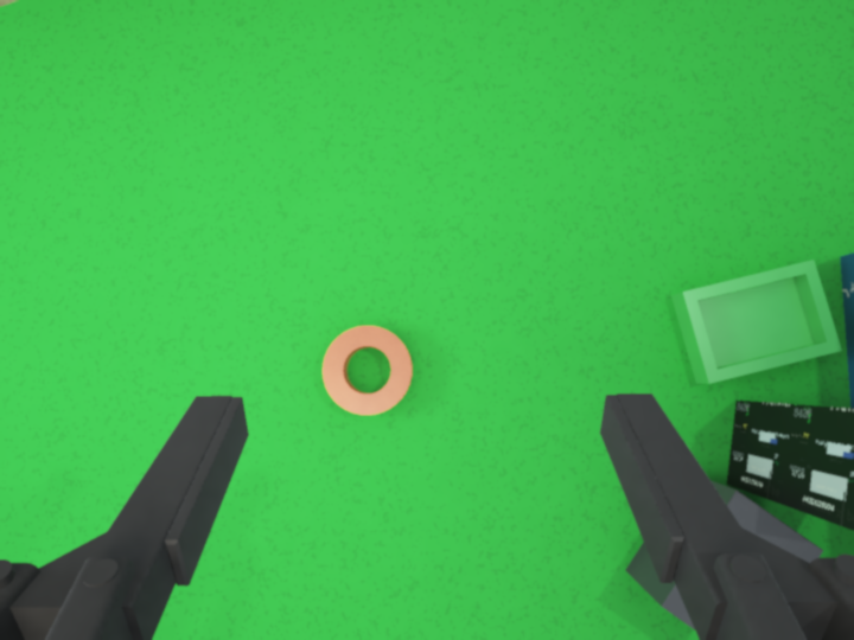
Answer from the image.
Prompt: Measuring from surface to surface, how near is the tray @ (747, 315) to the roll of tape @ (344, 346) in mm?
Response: 187

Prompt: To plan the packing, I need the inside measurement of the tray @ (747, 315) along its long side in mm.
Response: 75

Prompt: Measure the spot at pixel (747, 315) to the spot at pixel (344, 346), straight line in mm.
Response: 275

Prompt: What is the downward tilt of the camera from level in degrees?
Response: 85

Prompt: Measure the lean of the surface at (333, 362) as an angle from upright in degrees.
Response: 90

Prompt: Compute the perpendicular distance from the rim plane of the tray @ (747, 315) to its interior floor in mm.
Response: 12

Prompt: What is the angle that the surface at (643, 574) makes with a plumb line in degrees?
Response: 0

